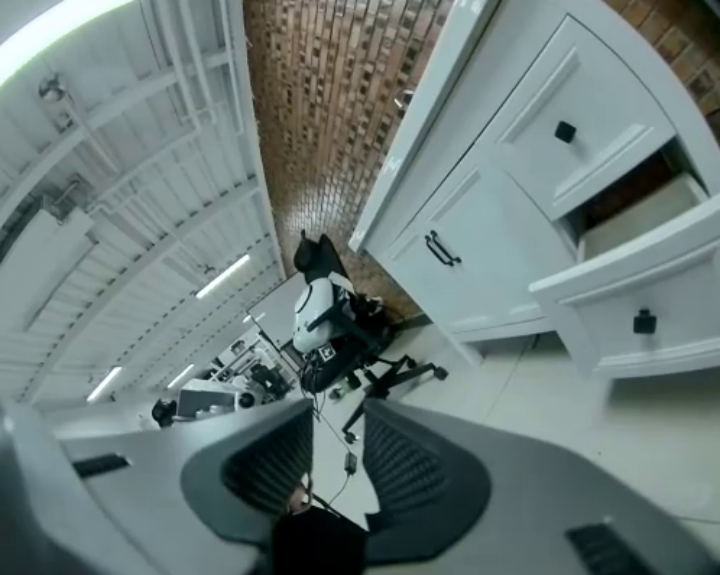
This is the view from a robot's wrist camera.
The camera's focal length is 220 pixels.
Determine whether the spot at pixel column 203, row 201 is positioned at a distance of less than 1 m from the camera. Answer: no
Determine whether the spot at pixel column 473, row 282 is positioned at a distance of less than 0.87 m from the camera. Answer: yes
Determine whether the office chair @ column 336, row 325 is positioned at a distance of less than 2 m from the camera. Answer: yes
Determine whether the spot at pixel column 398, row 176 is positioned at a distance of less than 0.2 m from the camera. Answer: no
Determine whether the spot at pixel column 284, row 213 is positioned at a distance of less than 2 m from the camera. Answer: no
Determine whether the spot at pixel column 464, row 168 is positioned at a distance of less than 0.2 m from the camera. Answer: no
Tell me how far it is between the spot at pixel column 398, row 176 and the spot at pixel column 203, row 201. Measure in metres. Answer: 2.891 m
